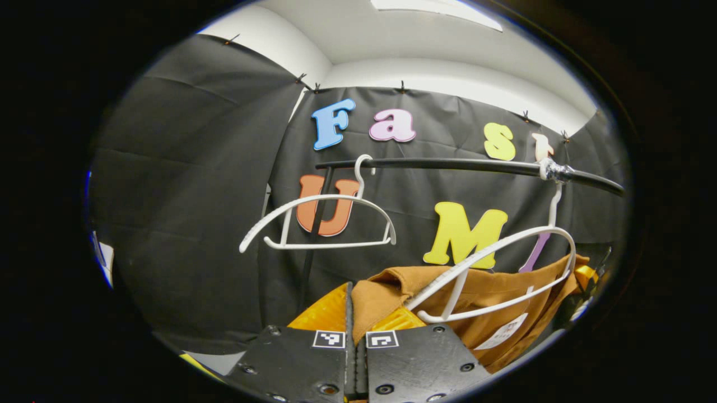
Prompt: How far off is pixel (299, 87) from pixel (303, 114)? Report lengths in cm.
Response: 24.0 cm

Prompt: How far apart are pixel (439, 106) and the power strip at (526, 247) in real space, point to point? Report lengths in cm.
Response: The camera can't see the power strip from here.

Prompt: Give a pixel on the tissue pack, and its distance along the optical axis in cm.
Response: I can't tell, because I don't see any tissue pack.

